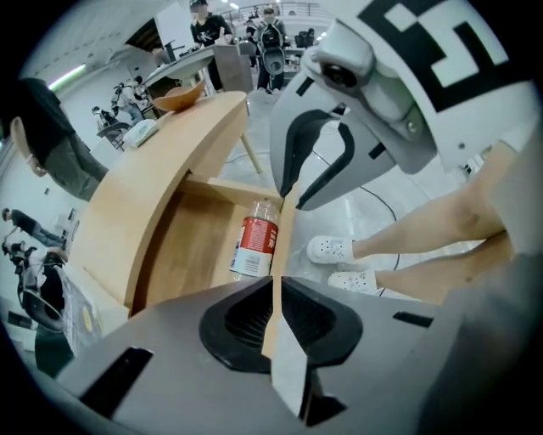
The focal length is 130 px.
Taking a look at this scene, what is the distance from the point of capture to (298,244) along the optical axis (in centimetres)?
55.9

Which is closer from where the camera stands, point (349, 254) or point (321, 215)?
point (349, 254)

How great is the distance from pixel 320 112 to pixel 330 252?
1.657ft

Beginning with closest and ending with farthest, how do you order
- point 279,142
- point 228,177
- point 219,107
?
point 279,142 < point 219,107 < point 228,177

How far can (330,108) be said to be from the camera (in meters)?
0.064

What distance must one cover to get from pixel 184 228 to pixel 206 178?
0.388 ft

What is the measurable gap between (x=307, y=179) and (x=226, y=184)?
1.937 feet

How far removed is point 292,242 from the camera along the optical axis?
56.3 cm

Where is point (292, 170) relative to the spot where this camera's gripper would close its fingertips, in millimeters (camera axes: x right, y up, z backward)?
(9, 96, -5)

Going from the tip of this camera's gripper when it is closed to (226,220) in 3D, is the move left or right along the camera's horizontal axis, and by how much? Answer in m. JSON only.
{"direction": "left", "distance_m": 0.104}

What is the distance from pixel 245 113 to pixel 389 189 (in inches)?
36.19

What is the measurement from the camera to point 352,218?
599mm

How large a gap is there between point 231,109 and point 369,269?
0.717 metres

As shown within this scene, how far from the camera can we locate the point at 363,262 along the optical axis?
1.634 feet

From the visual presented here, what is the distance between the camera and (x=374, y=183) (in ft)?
2.249

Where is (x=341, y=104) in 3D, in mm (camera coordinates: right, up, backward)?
(42, 71, -60)

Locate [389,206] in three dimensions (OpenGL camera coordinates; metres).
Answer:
(0.692, 0.056, -0.612)

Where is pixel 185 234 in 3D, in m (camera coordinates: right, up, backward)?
(-0.187, -0.039, -0.238)

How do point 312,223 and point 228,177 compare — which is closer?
point 312,223

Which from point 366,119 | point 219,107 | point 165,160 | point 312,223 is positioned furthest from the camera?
point 312,223

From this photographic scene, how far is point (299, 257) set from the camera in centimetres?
53.3

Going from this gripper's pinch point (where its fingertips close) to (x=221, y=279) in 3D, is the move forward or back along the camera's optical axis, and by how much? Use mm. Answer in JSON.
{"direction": "forward", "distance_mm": 100}

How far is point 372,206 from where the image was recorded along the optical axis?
622 millimetres

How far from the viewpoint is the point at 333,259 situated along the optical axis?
1.573ft

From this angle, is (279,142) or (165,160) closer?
(279,142)

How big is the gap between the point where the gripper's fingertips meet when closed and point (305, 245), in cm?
46.9

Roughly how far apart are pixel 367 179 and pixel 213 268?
0.849 ft
